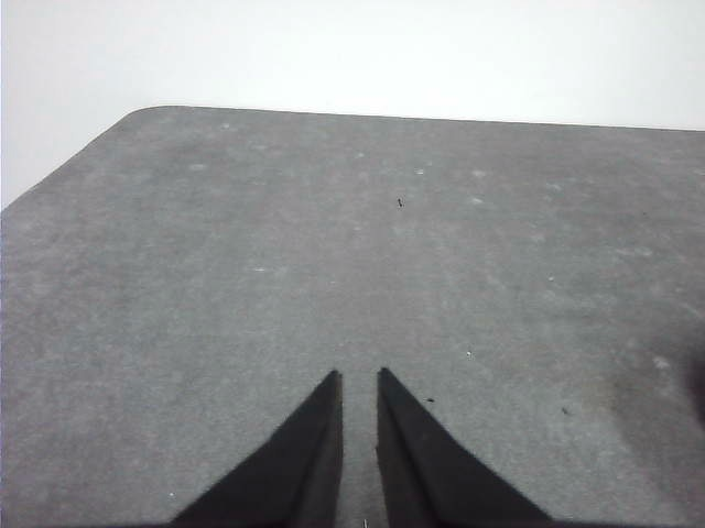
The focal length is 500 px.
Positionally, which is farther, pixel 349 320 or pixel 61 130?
pixel 61 130

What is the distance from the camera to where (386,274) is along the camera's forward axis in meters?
0.37

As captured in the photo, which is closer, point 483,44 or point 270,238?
point 270,238

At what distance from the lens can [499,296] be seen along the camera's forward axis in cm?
35.5

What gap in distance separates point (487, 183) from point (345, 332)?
0.943 feet

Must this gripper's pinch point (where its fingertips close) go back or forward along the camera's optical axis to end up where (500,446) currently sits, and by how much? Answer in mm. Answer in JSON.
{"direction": "forward", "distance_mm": 125}

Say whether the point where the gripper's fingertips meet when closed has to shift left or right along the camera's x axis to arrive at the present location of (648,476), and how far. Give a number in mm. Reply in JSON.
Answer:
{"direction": "right", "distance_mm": 135}

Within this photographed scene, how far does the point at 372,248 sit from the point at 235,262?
4.26 inches

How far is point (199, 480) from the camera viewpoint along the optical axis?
22.4 cm

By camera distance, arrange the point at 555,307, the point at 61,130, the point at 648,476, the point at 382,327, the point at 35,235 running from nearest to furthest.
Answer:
the point at 648,476 < the point at 382,327 < the point at 555,307 < the point at 35,235 < the point at 61,130

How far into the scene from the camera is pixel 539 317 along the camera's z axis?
1.106ft

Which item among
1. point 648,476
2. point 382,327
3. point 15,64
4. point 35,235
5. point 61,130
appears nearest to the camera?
point 648,476

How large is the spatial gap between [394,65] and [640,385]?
0.52 metres

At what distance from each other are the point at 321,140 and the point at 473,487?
1.881ft

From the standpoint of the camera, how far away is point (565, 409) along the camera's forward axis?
270 millimetres

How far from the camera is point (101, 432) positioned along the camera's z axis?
0.795 feet

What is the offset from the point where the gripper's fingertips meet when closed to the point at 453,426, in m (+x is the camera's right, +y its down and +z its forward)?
(0.046, 0.053, 0.133)

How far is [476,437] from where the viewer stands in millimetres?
252

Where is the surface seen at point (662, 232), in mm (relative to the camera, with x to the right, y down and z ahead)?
(271, -29, 452)

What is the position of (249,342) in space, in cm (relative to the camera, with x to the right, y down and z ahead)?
(-6.7, 4.7, 30.1)

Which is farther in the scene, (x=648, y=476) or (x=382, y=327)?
(x=382, y=327)

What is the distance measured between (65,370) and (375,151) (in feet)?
1.34

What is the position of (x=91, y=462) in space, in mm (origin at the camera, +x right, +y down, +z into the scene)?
(-122, 90, 228)

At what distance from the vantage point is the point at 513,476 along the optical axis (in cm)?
23.4

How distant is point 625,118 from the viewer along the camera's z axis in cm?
71.9

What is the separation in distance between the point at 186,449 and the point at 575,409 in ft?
0.66

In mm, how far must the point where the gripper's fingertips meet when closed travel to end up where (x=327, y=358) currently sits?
173
